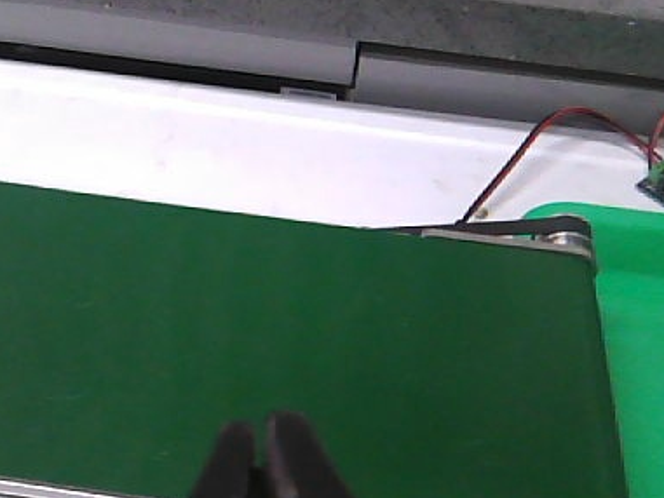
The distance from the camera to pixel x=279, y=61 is 0.57 m.
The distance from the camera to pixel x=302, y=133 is 0.55 m.
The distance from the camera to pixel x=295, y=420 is 0.11 m.
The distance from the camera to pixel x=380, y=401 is 0.34 m.
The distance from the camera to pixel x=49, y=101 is 0.54 m.
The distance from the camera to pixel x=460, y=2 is 0.51 m.
